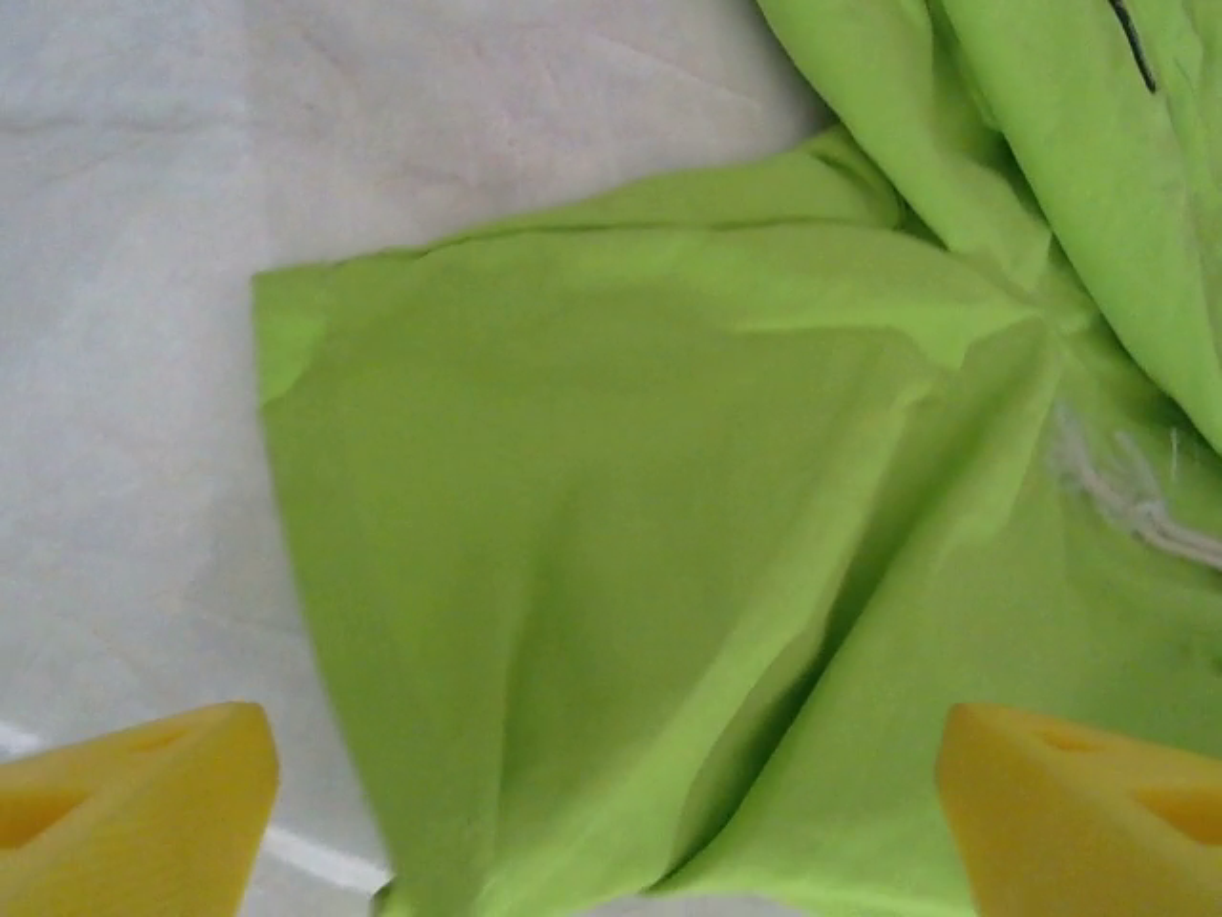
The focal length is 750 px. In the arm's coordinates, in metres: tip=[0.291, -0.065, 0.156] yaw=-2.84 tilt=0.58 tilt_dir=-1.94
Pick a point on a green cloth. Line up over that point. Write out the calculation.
Green cloth: at (631, 574)
Going straight down, the gripper lands at: (449, 599)
Offset right in the image ≈ 0.047 m
Offset up in the image ≈ 0.004 m
Image right, in the arm's axes = (cos(yaw), sin(yaw)) = (cos(-2.84), sin(-2.84)) = (-0.955, -0.297)
Image up, in the arm's axes = (-sin(yaw), cos(yaw)) = (0.297, -0.955)
Move = offset right * image right + offset up * image up = 0.047 * (-0.955, -0.297) + 0.004 * (0.297, -0.955) = (-0.044, -0.018) m
New position = tip + move = (0.291, -0.065) + (-0.044, -0.018) = (0.247, -0.083) m
Distance to move = sqrt((-0.044)^2 + (-0.018)^2) = 0.048 m
Lined up before moving (within 0.02 m)? 0.048 >= 0.02, so no
